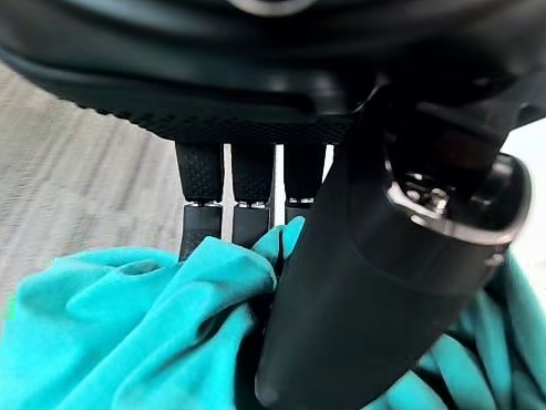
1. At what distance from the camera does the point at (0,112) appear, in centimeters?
61.4 cm.
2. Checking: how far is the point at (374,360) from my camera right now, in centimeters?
7.0 cm.
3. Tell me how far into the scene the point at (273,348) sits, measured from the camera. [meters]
0.080 m.
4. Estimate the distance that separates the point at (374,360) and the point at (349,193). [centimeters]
3.7 cm.
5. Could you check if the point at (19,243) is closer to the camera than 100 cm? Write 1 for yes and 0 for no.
1
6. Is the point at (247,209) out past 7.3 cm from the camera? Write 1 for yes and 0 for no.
1
